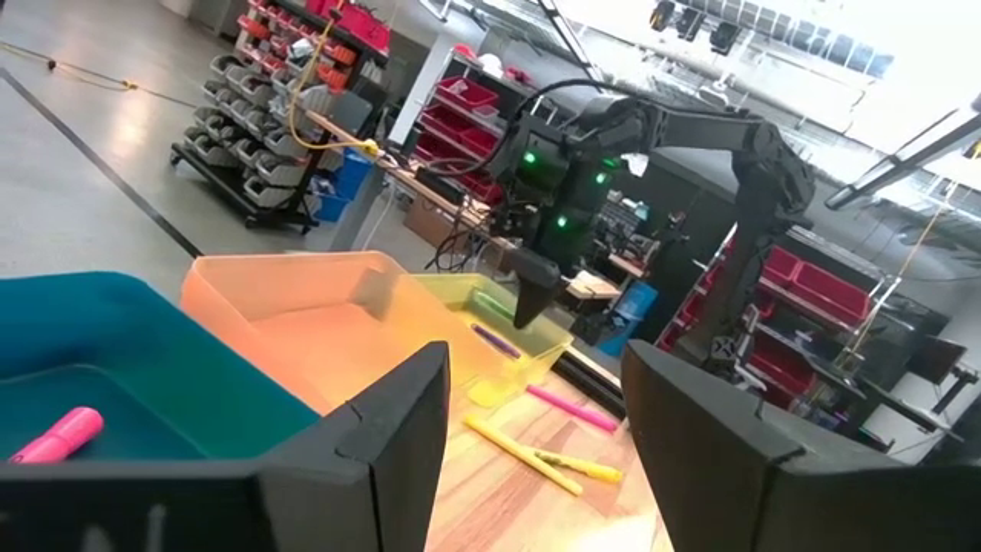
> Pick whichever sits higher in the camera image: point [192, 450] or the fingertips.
In the camera image, the fingertips appear higher than point [192, 450].
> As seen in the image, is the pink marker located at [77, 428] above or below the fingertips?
In the image, the pink marker located at [77, 428] is below the fingertips.
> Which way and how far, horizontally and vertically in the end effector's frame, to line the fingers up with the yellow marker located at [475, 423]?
The gripper should go 0.030m left and 0.253m down.
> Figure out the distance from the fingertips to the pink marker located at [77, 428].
Roughly 0.278m.
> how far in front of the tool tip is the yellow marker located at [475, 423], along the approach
Looks like 0.327m.
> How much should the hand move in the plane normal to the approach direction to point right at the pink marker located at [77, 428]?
It's 0.229m left and 0.105m down.
